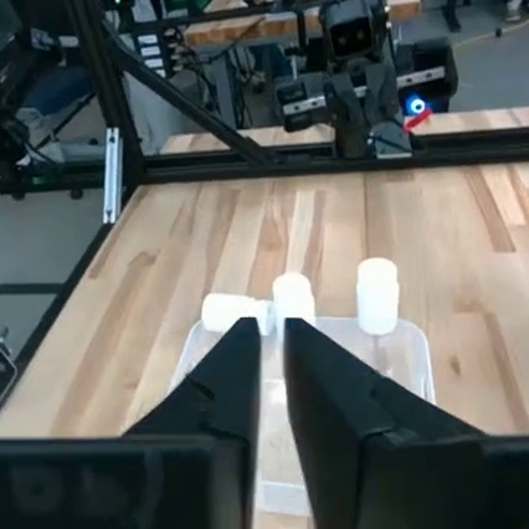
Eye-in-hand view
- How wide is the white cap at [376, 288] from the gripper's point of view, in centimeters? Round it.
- approximately 4 cm
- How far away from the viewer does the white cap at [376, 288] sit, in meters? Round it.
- approximately 0.45 m
